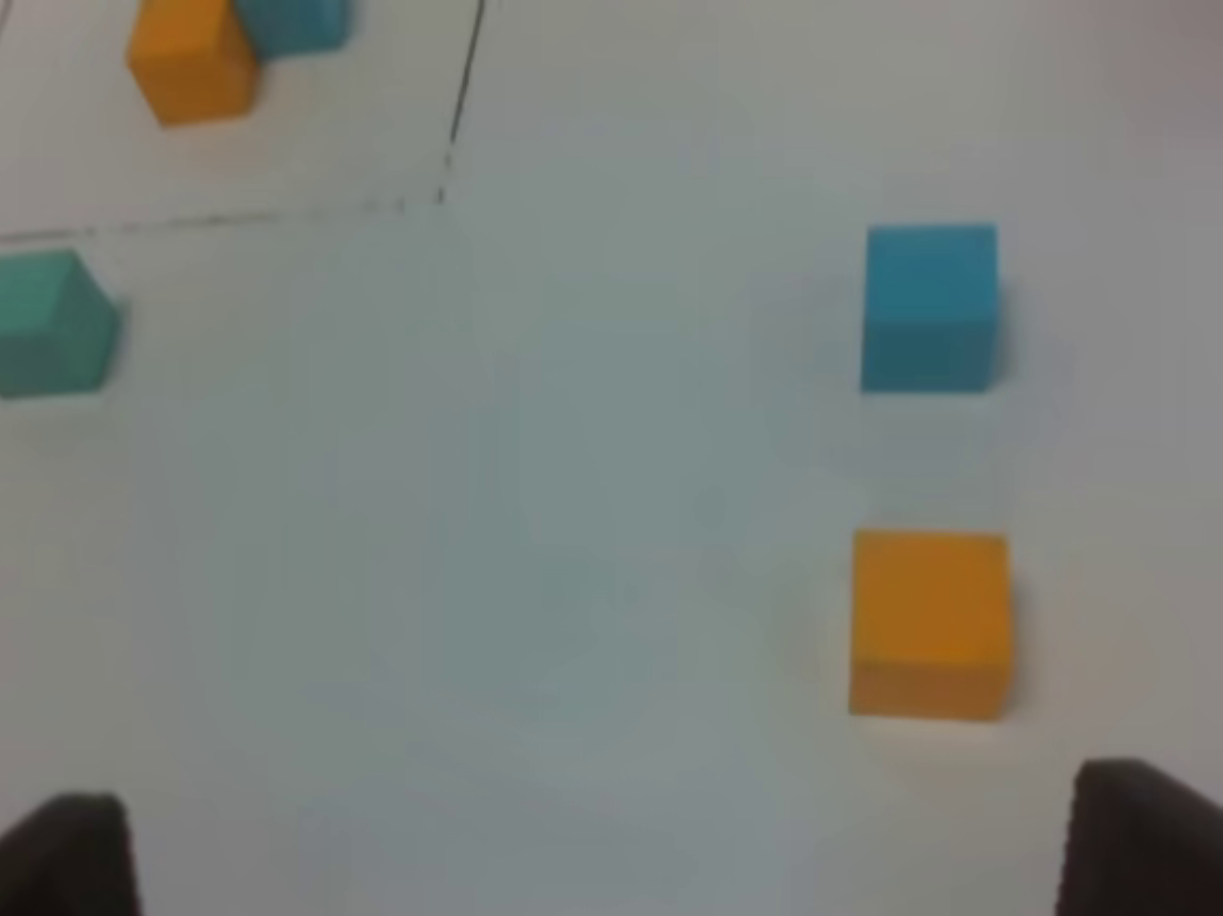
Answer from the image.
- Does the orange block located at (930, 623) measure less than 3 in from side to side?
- yes
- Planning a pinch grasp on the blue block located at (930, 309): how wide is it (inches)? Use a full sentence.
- The width across the blue block located at (930, 309) works out to 1.5 in.
